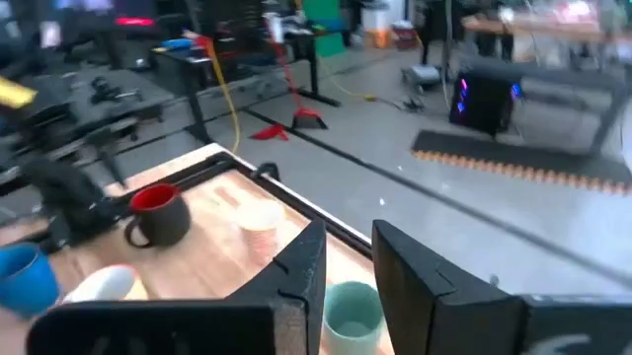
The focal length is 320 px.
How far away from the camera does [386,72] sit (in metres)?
4.231

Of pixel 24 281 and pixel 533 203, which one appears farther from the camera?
pixel 533 203

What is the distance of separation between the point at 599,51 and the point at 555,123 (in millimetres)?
621

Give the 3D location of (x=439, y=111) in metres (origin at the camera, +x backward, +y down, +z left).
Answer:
(-3.194, -0.660, -1.167)

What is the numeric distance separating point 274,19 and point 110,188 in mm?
2151

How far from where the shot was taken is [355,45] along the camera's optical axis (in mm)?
4745

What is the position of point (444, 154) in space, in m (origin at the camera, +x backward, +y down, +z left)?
(-2.534, -0.189, -0.964)

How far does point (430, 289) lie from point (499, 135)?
10.117 feet

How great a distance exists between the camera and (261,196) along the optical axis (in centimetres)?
80.1

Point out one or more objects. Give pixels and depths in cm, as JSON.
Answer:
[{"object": "green mug", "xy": [352, 311], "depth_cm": 49.1}]

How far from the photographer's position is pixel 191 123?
3.298 metres

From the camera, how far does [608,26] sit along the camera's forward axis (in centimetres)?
211.4

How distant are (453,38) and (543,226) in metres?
2.472

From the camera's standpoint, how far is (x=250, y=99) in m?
3.740

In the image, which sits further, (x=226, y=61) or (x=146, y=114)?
(x=226, y=61)

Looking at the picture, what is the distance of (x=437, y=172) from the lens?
2342 millimetres

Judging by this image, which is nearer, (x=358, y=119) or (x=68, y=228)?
(x=68, y=228)

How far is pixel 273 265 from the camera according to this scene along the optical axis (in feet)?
0.238
